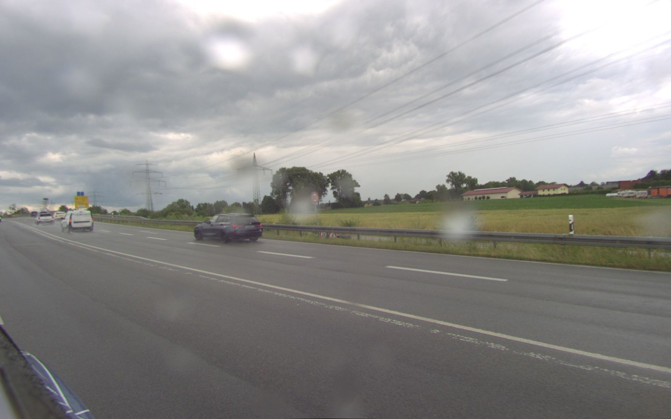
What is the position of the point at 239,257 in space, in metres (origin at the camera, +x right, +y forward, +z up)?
(-3.03, 11.61, -1.59)

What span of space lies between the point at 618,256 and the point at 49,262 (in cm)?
1701

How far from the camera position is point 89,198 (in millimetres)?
74271

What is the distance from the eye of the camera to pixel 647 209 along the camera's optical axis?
1493 inches

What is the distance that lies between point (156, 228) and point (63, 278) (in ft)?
82.4

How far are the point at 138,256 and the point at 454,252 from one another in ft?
36.4

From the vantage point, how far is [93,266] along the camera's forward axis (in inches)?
399

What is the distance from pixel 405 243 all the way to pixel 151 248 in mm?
10725

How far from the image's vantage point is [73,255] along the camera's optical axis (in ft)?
43.4

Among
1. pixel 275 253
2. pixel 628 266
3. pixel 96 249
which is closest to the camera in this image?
pixel 628 266

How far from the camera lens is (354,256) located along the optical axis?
38.8 ft

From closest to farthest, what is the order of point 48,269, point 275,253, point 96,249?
1. point 48,269
2. point 275,253
3. point 96,249

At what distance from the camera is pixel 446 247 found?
1253cm

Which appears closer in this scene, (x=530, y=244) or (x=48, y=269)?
(x=48, y=269)

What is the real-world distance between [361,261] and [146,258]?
24.3ft

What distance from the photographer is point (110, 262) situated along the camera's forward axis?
11.0 m

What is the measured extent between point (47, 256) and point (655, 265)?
18898 millimetres

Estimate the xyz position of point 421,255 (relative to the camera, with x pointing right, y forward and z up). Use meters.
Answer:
(3.08, 11.71, -1.54)

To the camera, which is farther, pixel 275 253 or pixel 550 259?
pixel 275 253

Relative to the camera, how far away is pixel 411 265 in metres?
9.67

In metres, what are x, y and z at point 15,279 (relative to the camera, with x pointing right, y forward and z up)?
(-7.44, 8.24, -1.63)

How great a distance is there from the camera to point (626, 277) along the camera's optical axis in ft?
25.0

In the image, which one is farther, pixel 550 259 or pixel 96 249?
pixel 96 249
